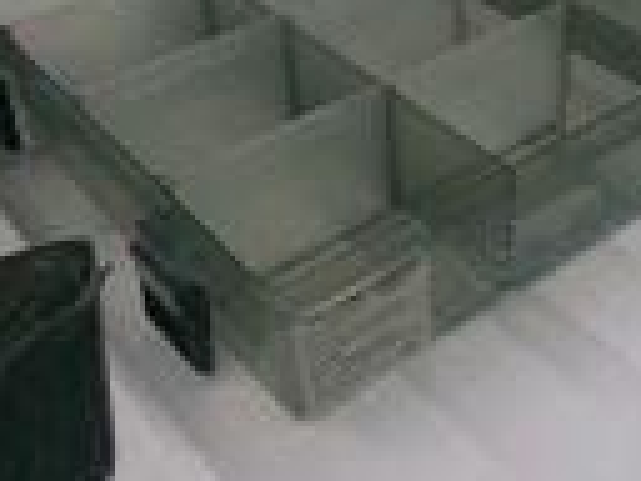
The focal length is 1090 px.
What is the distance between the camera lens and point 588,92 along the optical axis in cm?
30.9

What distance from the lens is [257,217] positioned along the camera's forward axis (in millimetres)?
268

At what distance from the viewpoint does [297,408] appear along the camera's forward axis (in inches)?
9.67

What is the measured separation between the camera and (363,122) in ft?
0.90

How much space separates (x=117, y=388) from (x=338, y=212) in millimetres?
69

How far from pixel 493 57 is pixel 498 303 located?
0.226ft

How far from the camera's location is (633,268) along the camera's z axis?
0.895 feet

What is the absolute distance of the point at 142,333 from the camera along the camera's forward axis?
27.5 cm

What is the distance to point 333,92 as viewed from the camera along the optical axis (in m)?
0.30

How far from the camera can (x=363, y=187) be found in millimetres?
282

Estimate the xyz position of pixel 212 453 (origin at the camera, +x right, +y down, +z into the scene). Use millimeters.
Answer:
(-23, 47, 243)

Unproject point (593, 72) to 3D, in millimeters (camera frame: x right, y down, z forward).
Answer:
(78, -48, 302)

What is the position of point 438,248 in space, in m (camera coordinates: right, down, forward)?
(0.027, 0.002, 0.239)

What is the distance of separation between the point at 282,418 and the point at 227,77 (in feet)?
0.34

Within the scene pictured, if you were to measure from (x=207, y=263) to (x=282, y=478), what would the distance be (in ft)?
0.16

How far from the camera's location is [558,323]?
0.857ft
